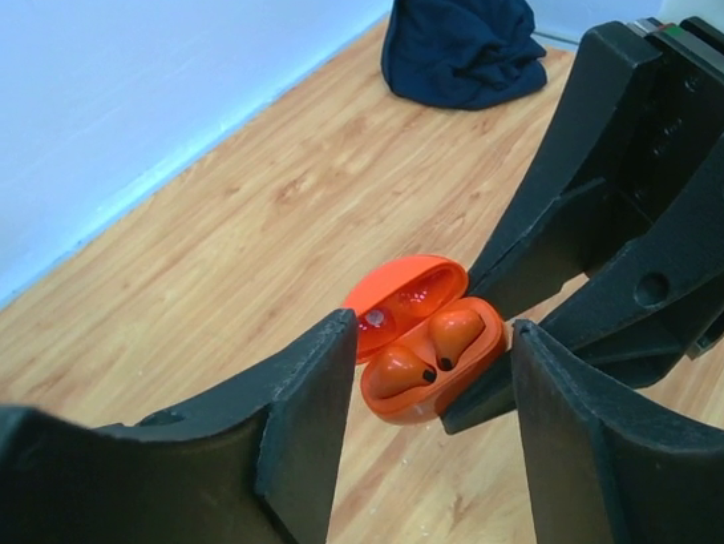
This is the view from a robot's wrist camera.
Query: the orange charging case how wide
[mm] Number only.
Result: 40
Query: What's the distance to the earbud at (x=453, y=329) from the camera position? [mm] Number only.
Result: 150
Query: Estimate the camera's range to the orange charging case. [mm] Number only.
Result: 153
